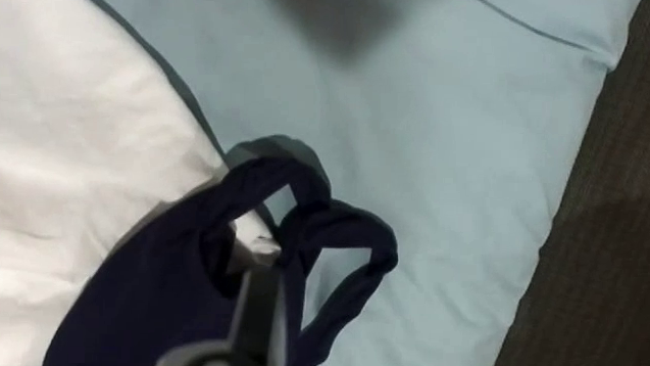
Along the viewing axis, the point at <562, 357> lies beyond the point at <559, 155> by 1026 mm.
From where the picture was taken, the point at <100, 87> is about 460 mm away.
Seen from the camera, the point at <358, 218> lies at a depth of 517 mm.
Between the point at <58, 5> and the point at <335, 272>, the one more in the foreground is the point at <58, 5>.
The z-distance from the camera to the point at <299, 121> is 503 mm.
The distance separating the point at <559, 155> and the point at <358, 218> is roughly 159 mm.
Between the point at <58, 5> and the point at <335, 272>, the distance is 250 mm.
